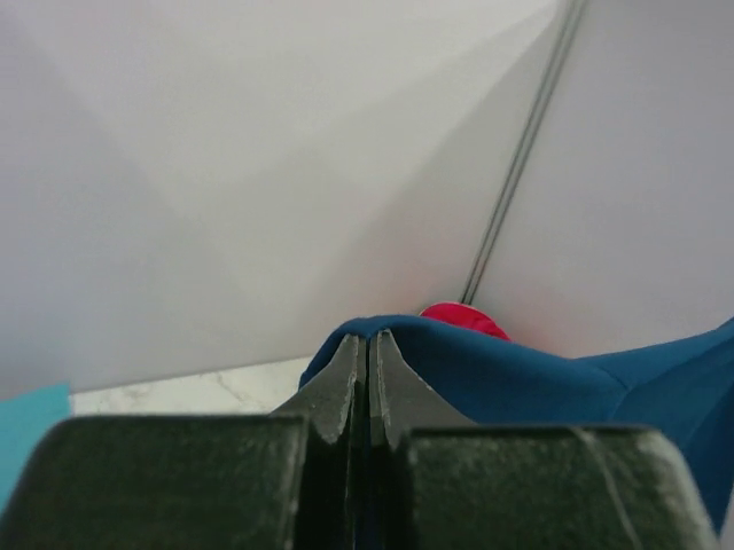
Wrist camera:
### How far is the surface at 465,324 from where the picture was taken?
It's about 1.081 m away.

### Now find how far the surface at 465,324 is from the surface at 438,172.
Around 0.365 m, point to point.

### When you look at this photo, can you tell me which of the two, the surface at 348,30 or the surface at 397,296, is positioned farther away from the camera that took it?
It's the surface at 397,296.

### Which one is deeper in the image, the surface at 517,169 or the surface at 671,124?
That would be the surface at 517,169.

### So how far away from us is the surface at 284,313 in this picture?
Roughly 0.992 m.

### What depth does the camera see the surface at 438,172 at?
Close to 1.009 m.

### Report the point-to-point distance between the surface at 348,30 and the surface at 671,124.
Estimated: 0.614 m.

